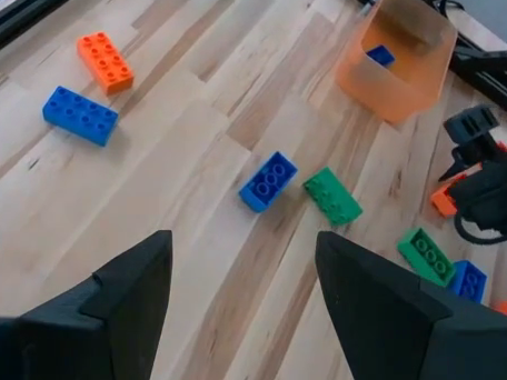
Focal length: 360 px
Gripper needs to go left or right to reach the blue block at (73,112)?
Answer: Left.
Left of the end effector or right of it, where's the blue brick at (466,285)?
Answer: Right.
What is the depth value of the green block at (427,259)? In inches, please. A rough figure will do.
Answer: Roughly 16 inches.
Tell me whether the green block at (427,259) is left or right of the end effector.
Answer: Right.
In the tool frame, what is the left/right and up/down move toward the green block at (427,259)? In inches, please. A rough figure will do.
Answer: Right: 9 inches / down: 6 inches.
